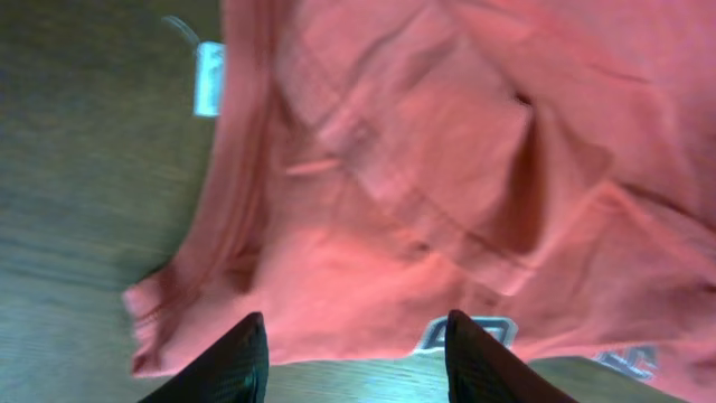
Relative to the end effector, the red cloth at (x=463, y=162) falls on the right.
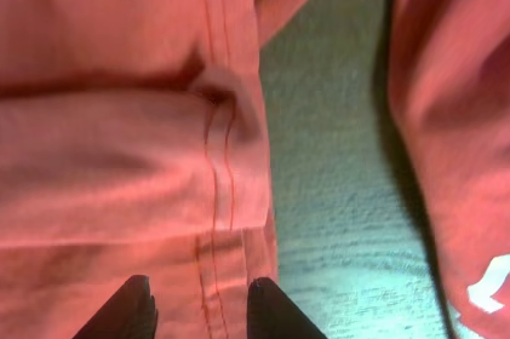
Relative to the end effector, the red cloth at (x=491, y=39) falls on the right.
